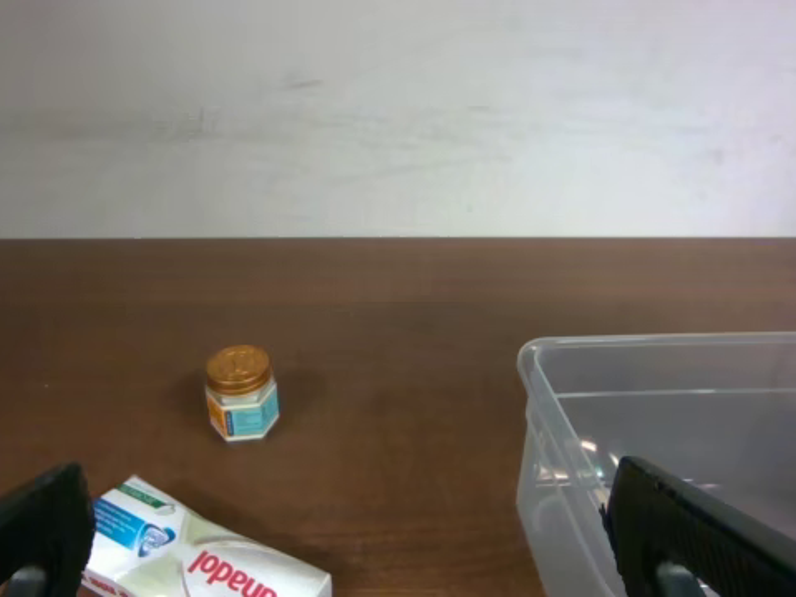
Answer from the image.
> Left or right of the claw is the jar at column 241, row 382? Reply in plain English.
To reach the jar at column 241, row 382, the hand has to go left.
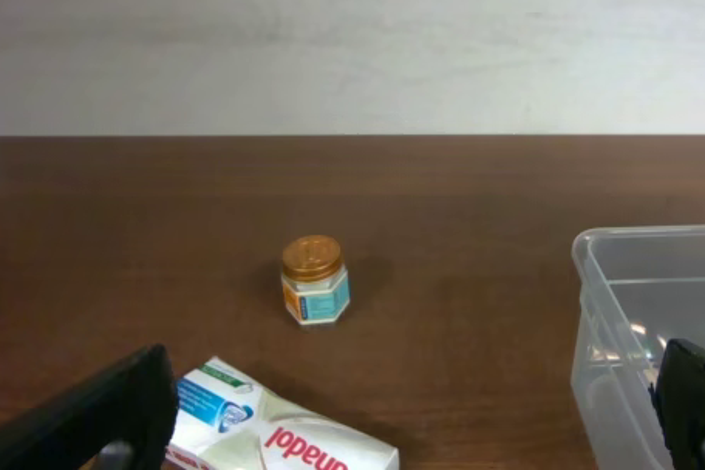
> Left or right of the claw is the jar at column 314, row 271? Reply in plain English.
To reach the jar at column 314, row 271, the hand has to go left.
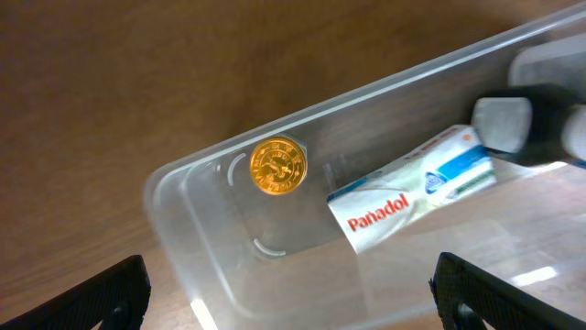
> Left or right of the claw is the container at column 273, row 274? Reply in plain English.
To reach the container at column 273, row 274, the hand has to go left.
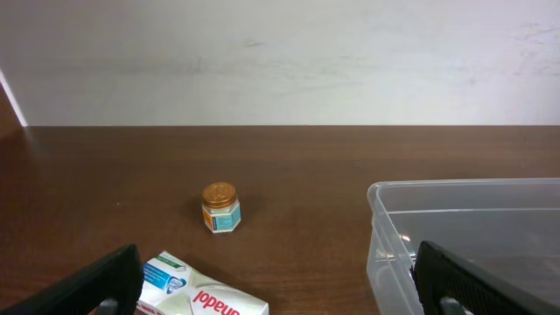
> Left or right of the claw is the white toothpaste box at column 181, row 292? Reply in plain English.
To reach the white toothpaste box at column 181, row 292, the hand has to go left.
